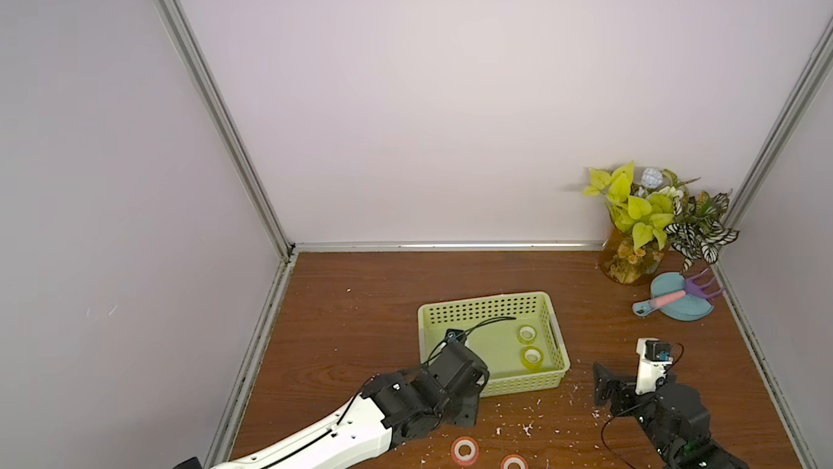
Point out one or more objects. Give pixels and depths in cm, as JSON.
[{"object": "amber vase with flowers", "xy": [627, 263], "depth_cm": 110.4}, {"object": "pink purple toy rake", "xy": [691, 289], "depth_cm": 113.3}, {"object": "green leafy plant", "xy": [689, 226], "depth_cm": 91.3}]
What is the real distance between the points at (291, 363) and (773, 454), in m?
1.000
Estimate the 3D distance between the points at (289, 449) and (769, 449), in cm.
89.2
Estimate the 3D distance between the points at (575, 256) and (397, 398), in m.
0.787
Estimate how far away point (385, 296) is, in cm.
113.4
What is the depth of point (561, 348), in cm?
93.4
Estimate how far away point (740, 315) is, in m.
1.149
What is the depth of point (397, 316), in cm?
110.6
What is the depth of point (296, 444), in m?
0.477
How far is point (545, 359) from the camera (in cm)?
100.5
